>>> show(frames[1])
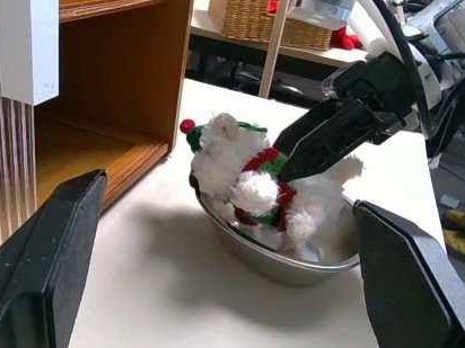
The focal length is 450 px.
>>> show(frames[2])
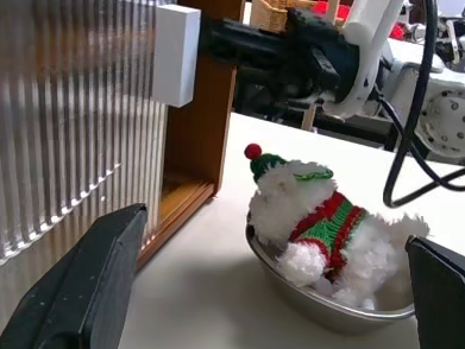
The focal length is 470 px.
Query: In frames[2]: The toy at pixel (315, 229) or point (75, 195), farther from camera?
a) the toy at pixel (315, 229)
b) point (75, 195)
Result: a)
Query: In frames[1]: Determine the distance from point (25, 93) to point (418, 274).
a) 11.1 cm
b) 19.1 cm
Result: b)
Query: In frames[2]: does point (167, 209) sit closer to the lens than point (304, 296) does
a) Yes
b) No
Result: b)
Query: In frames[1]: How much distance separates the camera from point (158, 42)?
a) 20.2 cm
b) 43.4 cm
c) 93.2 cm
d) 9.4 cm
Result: b)
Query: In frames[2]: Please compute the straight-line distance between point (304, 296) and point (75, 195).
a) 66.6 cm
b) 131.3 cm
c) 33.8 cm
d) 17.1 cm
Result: d)
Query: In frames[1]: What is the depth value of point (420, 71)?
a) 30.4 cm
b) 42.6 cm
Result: a)
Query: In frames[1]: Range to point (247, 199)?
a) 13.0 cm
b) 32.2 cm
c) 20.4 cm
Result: b)
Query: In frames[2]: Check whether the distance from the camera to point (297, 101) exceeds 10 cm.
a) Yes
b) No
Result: a)
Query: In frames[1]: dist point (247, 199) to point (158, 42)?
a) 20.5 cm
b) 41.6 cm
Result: a)
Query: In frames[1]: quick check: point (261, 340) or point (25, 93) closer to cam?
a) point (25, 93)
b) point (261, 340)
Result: a)
